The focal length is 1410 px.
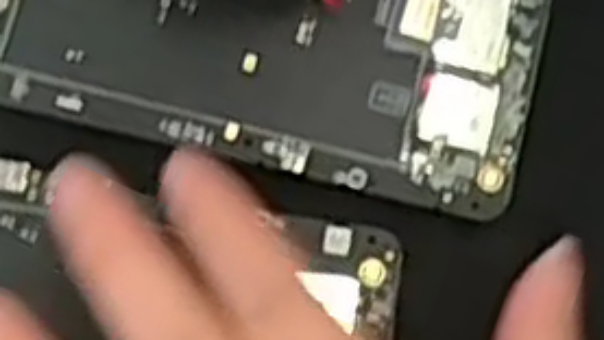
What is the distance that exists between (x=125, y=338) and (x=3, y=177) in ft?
0.205

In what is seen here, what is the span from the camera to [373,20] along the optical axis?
12.42 inches

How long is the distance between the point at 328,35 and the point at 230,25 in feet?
0.073

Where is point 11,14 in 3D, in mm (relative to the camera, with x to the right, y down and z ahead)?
(-65, -35, 312)

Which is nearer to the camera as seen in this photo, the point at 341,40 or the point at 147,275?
the point at 147,275

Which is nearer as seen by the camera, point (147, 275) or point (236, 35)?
point (147, 275)

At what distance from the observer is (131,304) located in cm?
26.2

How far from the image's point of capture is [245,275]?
0.263 meters

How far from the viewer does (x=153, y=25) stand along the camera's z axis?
1.027 ft

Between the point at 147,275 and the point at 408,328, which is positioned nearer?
the point at 147,275

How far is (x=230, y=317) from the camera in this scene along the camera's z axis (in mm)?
259

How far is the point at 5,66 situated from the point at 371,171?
8.4 centimetres

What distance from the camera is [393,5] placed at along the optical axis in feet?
1.035

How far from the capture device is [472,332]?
304mm

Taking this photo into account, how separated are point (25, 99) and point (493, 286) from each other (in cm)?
11.0

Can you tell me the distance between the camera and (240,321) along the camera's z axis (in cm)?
25.8

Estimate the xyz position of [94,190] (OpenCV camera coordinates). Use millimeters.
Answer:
(-40, 4, 271)

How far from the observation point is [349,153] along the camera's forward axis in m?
0.309

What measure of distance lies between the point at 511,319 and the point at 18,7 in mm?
127

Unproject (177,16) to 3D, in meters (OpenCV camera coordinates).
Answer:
(-0.028, -0.034, 0.314)

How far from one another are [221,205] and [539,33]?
0.089 metres
